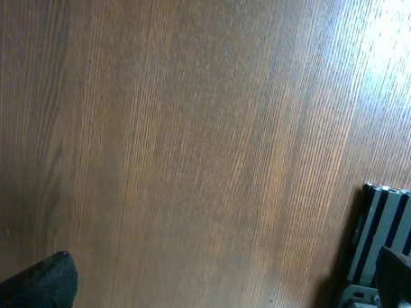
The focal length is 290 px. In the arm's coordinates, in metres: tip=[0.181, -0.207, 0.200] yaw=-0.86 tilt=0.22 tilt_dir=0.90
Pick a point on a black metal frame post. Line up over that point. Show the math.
Black metal frame post: pixel (388, 235)
Where the gripper would land: (224, 152)
Offset right in the image ≈ 0.169 m
Offset up in the image ≈ -0.081 m
Image right, in the arm's axes = (cos(yaw), sin(yaw)) = (cos(-0.86), sin(-0.86)) = (0.652, -0.758)
Image up, in the arm's axes = (-sin(yaw), cos(yaw)) = (0.758, 0.652)
Move = offset right × image right + offset up × image up = 0.169 × (0.652, -0.758) + (-0.081) × (0.758, 0.652) = (0.049, -0.181) m
Target = tip + move = (0.181, -0.207) + (0.049, -0.181) = (0.230, -0.388) m
Length of the move = √(0.049² + (-0.181)²) = 0.188 m
Lined up to begin with (within 0.02 m)? 0.188 ≥ 0.02, so no
